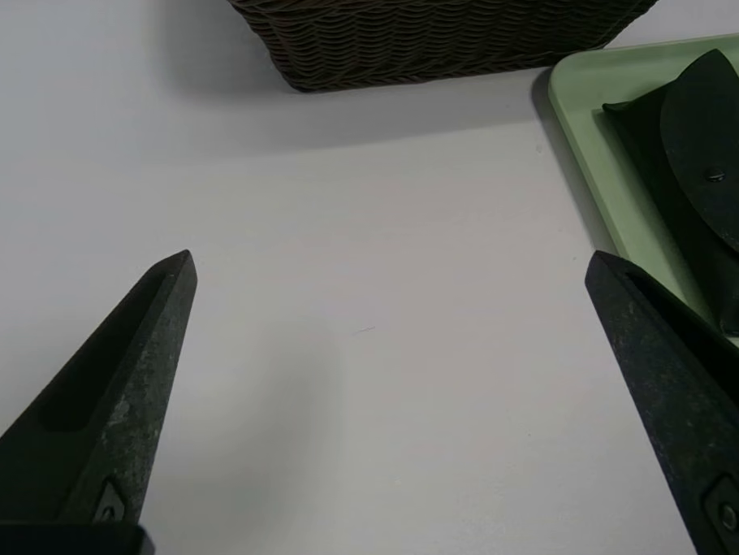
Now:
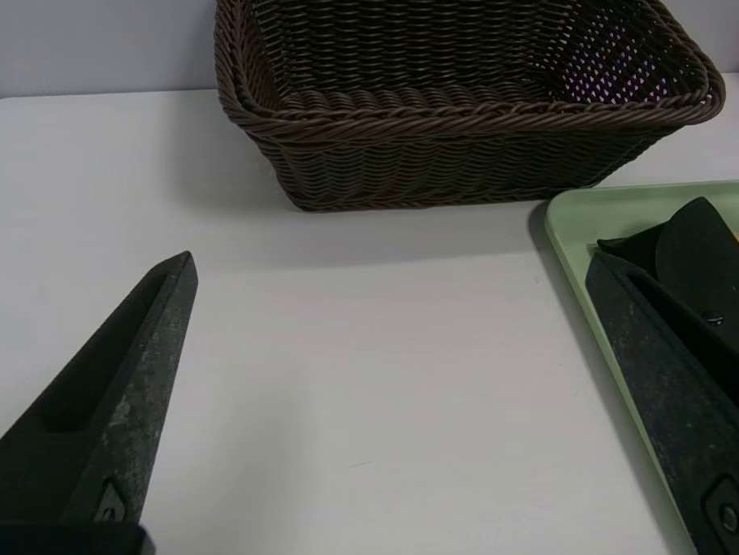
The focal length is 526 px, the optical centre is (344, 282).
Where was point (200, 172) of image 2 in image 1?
[192, 59]
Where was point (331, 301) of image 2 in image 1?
[332, 180]
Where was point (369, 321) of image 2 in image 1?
[371, 198]
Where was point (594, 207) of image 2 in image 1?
[600, 71]
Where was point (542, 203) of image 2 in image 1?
[547, 70]
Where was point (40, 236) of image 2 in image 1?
[38, 134]
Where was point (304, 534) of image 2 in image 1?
[317, 393]
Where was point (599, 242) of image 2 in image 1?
[604, 107]
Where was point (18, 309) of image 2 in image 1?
[28, 206]
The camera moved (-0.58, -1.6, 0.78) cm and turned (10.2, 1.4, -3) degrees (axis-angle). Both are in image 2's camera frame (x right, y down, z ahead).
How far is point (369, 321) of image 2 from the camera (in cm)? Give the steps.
Same point in image 1: (371, 198)
Lens distortion: small
With the camera's turn undone = (371, 198) rotated by (-10.2, -1.4, 3) degrees = (360, 294)
Shift in y = 294 - 321 = -27 px
Pixels from centre = 294 - 282 = 12 px
Depth = (focal length * move down - pixels from centre * move ahead) / shift = (526 * (-1.6) - 12 * 0.78) / (-27) = (-841.6 - 9.36) / (-27) = -850.96 / (-27) = 31.5 cm
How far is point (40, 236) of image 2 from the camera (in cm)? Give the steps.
Same point in image 1: (38, 134)
Lens distortion: small
With the camera's turn undone = (38, 134) rotated by (-10.2, -1.4, 3) degrees = (38, 214)
Shift in y = 214 - 236 = -22 px
Pixels from centre = 214 - 282 = -68 px
Depth = (focal length * move down - pixels from centre * move ahead) / shift = (526 * (-1.6) - (-68) * 0.78) / (-22) = (-841.6 - (-53.04)) / (-22) = -788.56 / (-22) = 35.8 cm
